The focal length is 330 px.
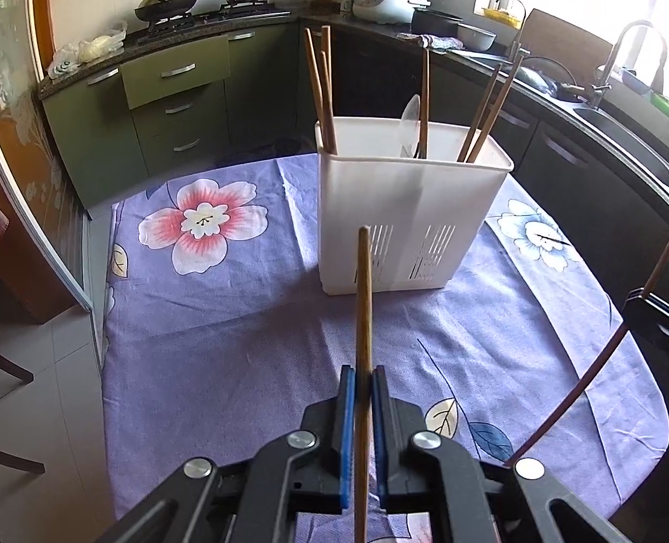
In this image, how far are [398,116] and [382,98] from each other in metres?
0.106

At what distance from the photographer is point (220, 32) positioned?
1131 mm

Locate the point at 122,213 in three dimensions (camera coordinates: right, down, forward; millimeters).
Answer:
(-289, -83, 377)

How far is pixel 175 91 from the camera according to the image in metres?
1.160

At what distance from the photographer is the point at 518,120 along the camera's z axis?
0.683 metres

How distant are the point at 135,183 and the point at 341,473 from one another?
1825 millimetres

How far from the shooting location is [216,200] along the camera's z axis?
0.407 metres

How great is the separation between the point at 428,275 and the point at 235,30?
1.505m

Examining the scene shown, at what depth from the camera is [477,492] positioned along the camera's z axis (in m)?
0.055

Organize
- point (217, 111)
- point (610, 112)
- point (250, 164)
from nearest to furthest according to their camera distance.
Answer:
1. point (250, 164)
2. point (610, 112)
3. point (217, 111)

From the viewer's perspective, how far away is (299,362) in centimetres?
27.5

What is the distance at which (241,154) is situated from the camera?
67.92 inches

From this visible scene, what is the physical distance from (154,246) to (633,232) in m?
0.903

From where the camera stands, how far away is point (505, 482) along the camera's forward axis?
0.061 meters

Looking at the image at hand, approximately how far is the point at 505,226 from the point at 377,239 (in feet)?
0.823

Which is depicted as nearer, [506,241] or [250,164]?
[506,241]

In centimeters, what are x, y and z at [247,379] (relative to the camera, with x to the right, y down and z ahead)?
(-7.5, 9.0, 26.2)

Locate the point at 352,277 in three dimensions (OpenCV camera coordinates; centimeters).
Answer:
(1.6, 0.5, 29.7)

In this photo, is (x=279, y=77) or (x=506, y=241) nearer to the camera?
(x=506, y=241)

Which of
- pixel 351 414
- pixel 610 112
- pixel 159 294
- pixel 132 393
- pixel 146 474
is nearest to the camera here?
pixel 351 414

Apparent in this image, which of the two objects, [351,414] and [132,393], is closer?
[351,414]

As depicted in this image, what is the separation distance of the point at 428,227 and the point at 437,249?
3.2cm

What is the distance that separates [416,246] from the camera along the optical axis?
0.891 feet
